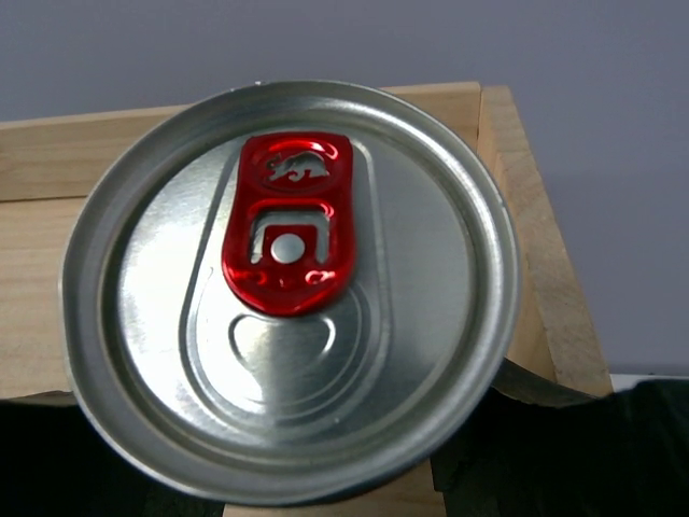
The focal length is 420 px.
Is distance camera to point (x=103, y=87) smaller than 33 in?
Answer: Yes.
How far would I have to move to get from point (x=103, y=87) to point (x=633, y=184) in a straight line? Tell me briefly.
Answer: Looks like 18.0 in.
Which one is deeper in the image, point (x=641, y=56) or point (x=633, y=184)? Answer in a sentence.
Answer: I think point (x=633, y=184).
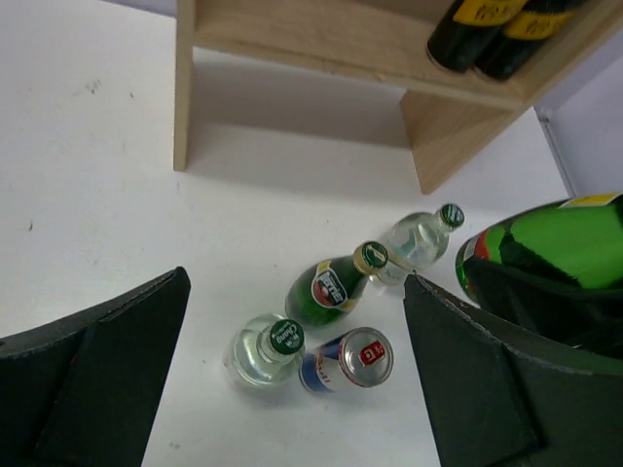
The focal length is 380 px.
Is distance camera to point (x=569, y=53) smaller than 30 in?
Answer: Yes.
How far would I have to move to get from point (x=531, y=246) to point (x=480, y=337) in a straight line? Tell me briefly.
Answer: Looks like 6.7 in.
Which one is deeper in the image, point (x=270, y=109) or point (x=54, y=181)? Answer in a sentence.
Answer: I think point (x=270, y=109).
